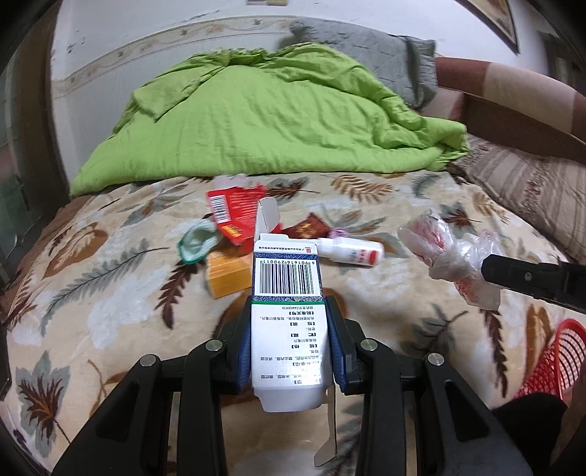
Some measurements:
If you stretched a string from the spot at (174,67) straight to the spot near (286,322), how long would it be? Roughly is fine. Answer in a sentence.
The Euclidean distance from the spot at (174,67) to the spot near (286,322) measures 86 centimetres.

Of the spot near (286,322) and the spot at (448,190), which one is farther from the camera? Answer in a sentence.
When the spot at (448,190) and the spot near (286,322) are compared by camera distance, the farther is the spot at (448,190).

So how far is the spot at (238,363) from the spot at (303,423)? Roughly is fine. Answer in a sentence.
In the real scene, the spot at (238,363) and the spot at (303,423) are separated by 10 centimetres, point to point.

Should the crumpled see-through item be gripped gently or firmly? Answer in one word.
Gently

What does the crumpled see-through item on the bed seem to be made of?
It seems to be made of thin, clear plastic.

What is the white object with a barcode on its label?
It is a white bottle with a printed label.

